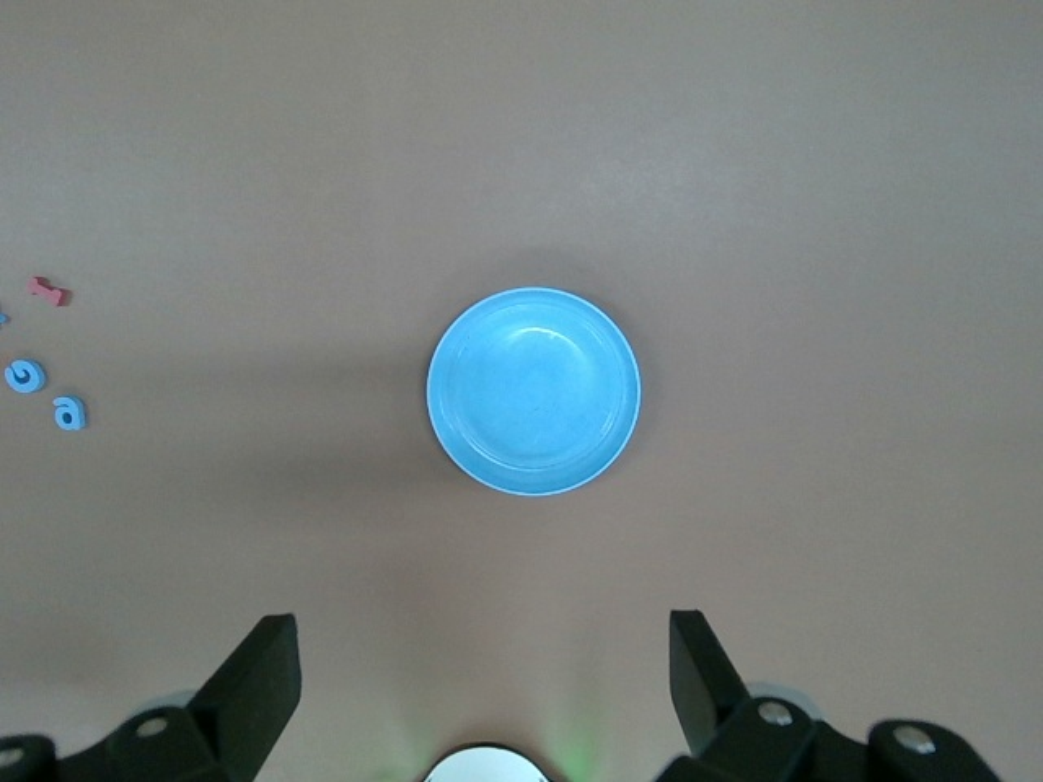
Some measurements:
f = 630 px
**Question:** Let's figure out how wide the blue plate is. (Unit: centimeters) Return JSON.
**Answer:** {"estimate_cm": 19.7}

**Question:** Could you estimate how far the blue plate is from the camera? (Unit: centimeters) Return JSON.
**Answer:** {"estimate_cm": 60.1}

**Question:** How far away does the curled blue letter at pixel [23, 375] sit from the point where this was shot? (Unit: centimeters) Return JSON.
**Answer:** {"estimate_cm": 60.5}

